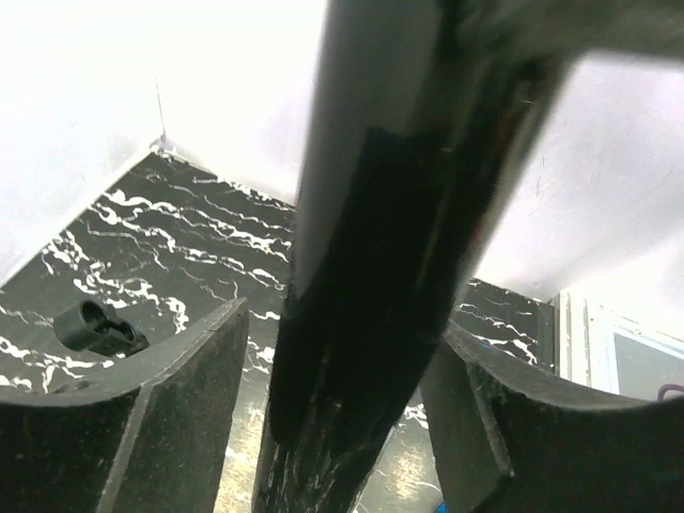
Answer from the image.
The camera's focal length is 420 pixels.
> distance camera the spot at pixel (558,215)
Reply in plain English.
The spot at pixel (558,215) has a depth from the camera of 0.590 meters.
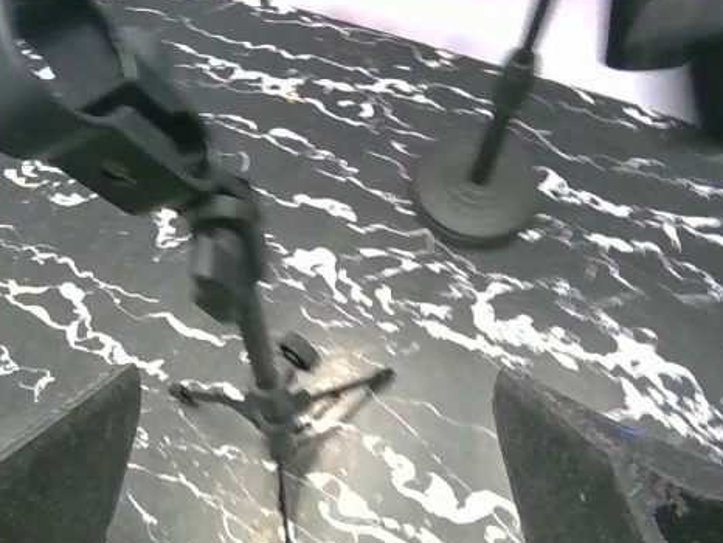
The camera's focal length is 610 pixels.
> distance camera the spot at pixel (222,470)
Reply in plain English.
The spot at pixel (222,470) has a depth from the camera of 0.413 meters.
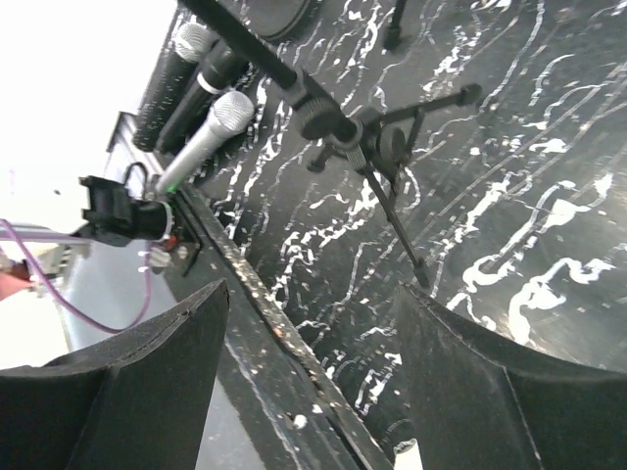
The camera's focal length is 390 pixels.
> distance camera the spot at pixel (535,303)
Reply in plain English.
The spot at pixel (535,303) has a depth from the camera of 0.275 meters.
